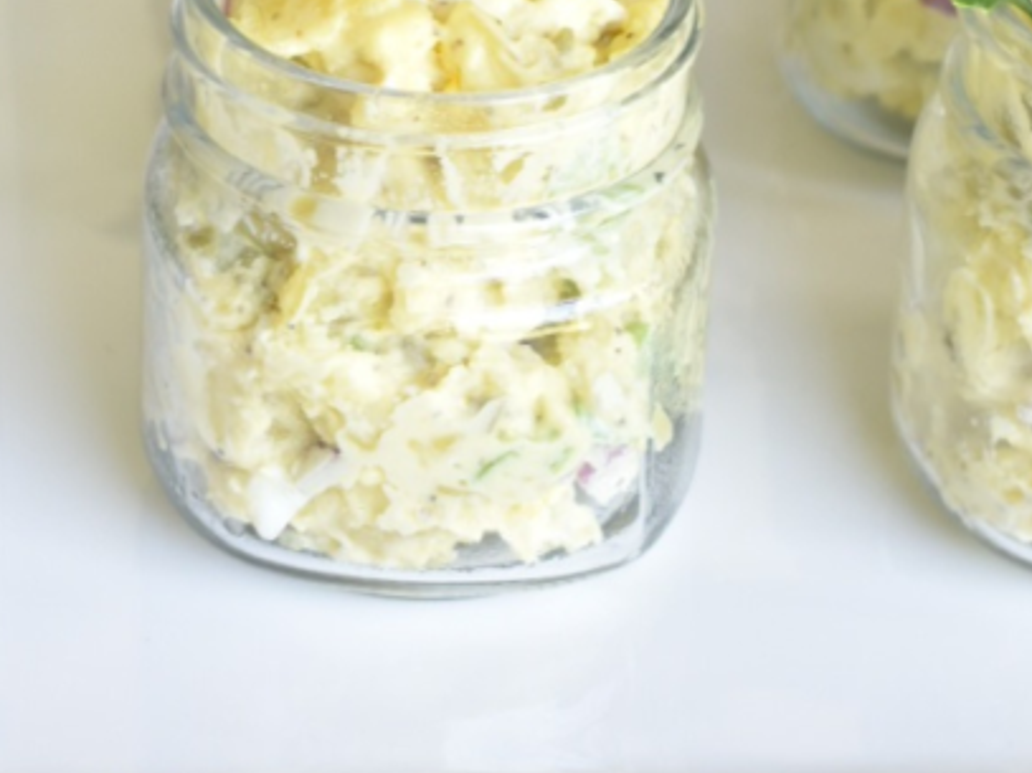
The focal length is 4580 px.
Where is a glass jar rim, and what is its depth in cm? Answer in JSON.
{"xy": [467, 102], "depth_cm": 62.3}
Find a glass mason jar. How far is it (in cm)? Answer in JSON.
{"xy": [427, 300], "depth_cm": 62.8}
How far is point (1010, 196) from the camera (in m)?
0.648
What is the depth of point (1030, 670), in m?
0.651
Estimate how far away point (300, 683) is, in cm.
64.6
